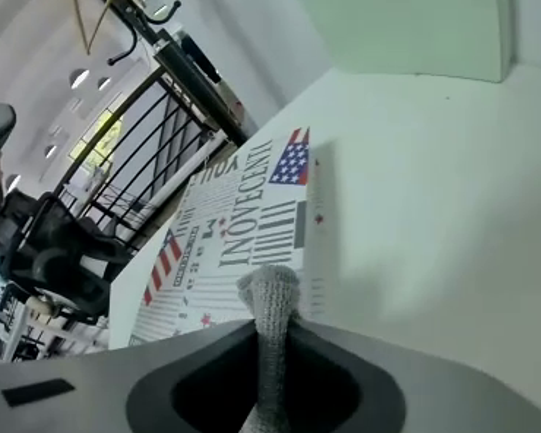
1. Could you check which is nearer to the camera, the grey knitted cloth located at (x=260, y=389) or pixel (x=303, y=117)?
grey knitted cloth located at (x=260, y=389)
2. hey which is further back, pixel (x=88, y=341) or pixel (x=231, y=252)
pixel (x=88, y=341)
3. How far from the camera would you say pixel (x=163, y=269) is? Give it in centimetres. Just the number.
20.4
4. Next: depth of pixel (x=328, y=133) minus depth of pixel (x=379, y=303). Give it in centimetres. Just the number.
11.5
